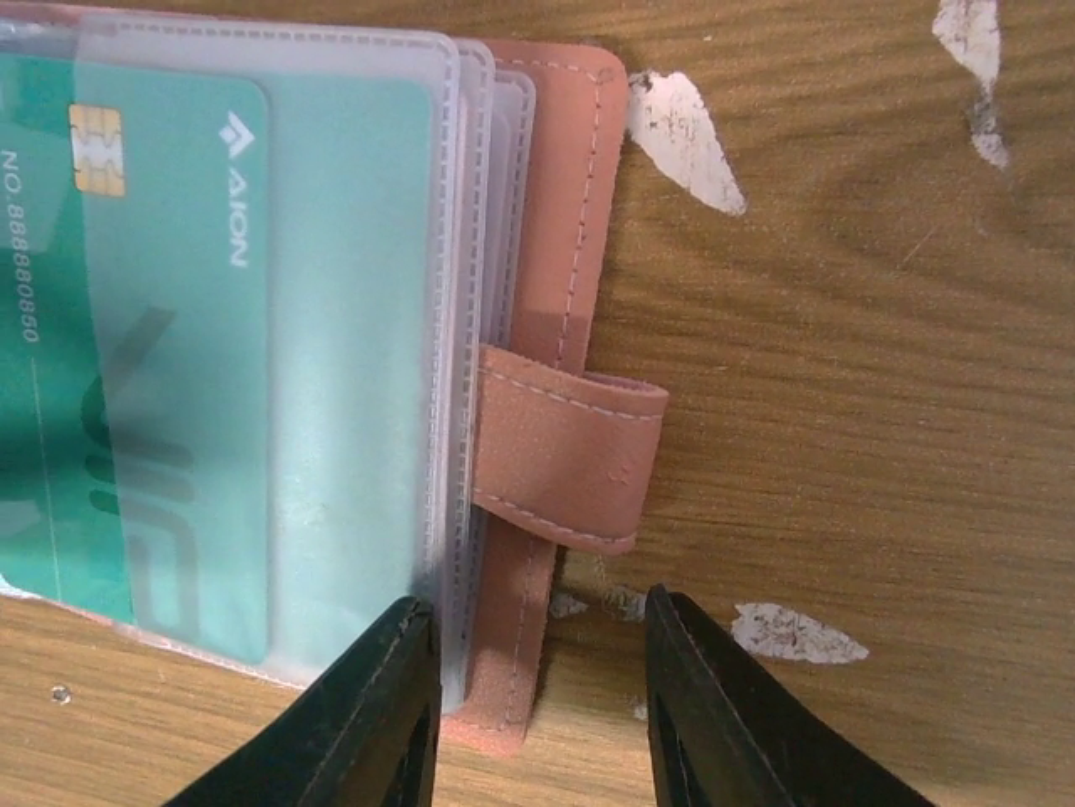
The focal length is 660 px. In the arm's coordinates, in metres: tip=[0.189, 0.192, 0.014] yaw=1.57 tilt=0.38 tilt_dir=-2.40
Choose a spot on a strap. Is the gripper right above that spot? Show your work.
Strap: pixel (565, 453)
Spot straight below the gripper: (549, 621)
Gap right in the image ≈ 0.006 m
Gap up in the image ≈ 0.029 m
Image right, in the arm's axes = (cos(yaw), sin(yaw)) = (cos(1.57), sin(1.57)) = (0.001, 1.000)
Image up, in the arm's axes = (-sin(yaw), cos(yaw)) = (-1.000, 0.001)
Move = gap right × image right + gap up × image up = 0.006 × (0.001, 1.000) + 0.029 × (-1.000, 0.001) = (-0.029, 0.006) m
Target = tip + move = (0.189, 0.192) + (-0.029, 0.006) = (0.160, 0.198) m
Distance to move = √((-0.029)² + 0.006²) = 0.030 m
Lined up (within 0.02 m)? 0.030 ≥ 0.02, so no
